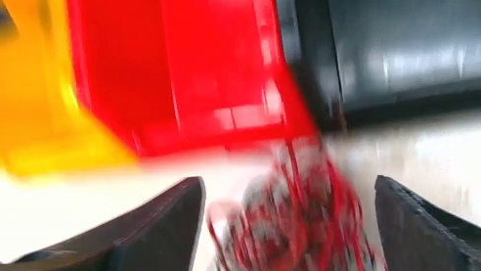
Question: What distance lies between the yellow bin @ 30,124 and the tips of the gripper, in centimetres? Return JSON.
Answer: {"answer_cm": 26.1}

